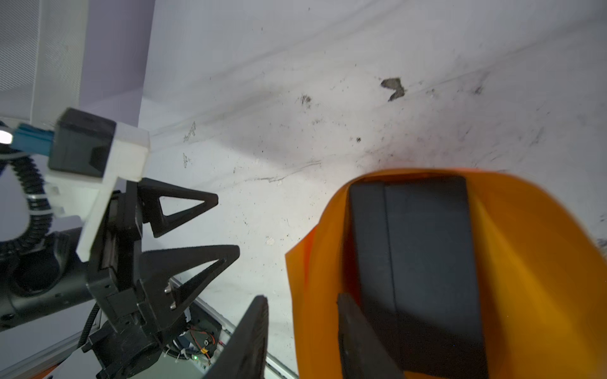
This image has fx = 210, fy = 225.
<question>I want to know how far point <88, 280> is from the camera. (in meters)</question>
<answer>0.139 m.</answer>
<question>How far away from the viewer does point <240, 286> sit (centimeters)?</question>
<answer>38.8 cm.</answer>
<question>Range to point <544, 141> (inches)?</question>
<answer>8.6 in.</answer>
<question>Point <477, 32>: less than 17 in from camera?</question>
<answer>Yes.</answer>
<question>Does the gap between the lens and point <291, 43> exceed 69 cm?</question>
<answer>No.</answer>
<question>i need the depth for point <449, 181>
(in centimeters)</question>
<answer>14.0 cm.</answer>
